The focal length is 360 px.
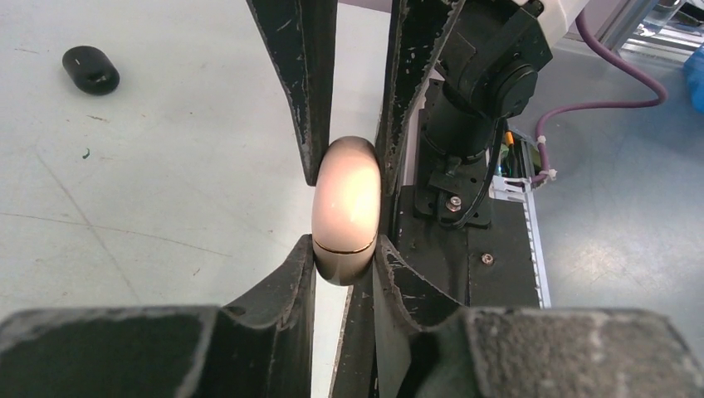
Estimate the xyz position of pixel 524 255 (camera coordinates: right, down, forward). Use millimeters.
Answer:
(146, 48, 305)

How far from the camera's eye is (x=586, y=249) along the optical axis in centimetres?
32.1

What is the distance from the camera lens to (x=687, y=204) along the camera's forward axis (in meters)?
0.371

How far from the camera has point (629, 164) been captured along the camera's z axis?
1.300 feet

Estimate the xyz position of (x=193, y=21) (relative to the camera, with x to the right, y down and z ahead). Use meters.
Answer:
(-0.205, -0.227, 0.452)

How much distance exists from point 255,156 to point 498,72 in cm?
22.1

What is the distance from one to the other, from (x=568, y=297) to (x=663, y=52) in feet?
1.732

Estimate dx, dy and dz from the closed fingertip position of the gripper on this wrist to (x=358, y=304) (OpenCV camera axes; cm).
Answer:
(0.5, 6.3, 12.5)

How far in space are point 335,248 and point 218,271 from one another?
0.187 m

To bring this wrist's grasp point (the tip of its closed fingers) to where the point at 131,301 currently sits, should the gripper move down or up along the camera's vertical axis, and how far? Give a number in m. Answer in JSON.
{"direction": "down", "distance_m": 0.054}

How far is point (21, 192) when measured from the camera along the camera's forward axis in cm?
28.5

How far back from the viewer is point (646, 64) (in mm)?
538

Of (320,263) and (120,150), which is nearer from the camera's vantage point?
(320,263)

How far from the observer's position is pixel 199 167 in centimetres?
32.3

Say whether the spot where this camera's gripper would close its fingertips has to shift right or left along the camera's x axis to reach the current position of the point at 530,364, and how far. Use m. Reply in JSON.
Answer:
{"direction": "right", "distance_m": 0.018}

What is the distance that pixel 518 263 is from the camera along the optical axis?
30.0 cm

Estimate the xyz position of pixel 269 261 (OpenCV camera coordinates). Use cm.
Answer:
(-6.7, 4.8, 27.9)

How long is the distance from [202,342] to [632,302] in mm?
364

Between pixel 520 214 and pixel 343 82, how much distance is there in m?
0.245

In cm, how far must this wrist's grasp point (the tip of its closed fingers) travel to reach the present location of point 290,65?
7.5

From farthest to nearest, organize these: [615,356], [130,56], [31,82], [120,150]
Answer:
[130,56], [31,82], [120,150], [615,356]

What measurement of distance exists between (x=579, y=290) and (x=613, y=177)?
6.27 inches

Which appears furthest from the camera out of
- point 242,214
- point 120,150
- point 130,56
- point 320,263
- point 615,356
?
point 130,56

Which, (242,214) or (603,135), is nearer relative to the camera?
(242,214)

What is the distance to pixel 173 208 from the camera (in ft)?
0.969

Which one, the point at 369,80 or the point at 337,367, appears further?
the point at 369,80

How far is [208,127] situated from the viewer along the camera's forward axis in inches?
13.89
